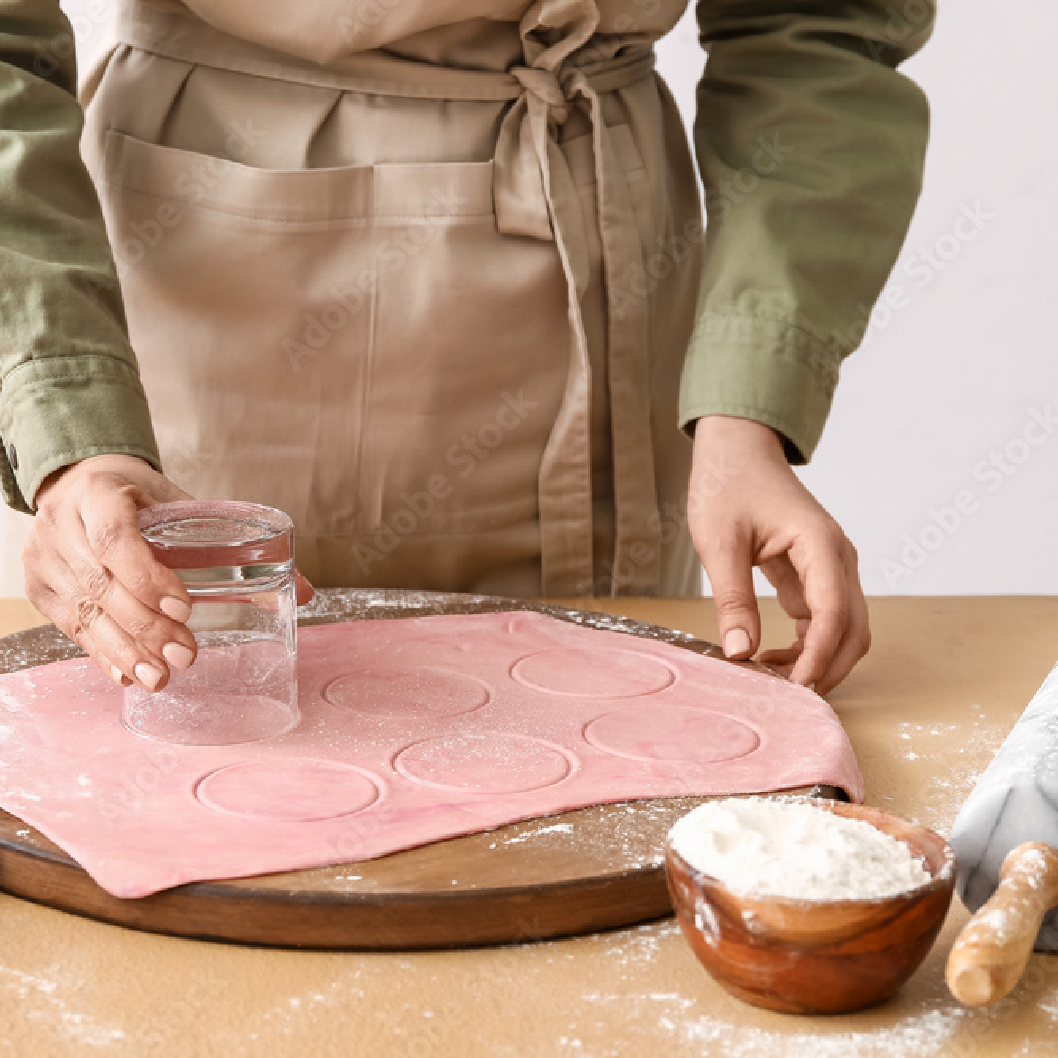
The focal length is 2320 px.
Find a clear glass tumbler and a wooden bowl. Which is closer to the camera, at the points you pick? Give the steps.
Clear glass tumbler: pixel (227, 625), depth ≈ 113.8 cm
Wooden bowl: pixel (816, 931), depth ≈ 83.3 cm
Compare the depths: 83.3 < 113.8
Closer to the camera: wooden bowl
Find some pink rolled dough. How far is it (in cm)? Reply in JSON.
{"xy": [387, 746], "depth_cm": 105.4}
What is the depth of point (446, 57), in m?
1.300
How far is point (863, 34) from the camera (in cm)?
132.5
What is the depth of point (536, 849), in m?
0.945
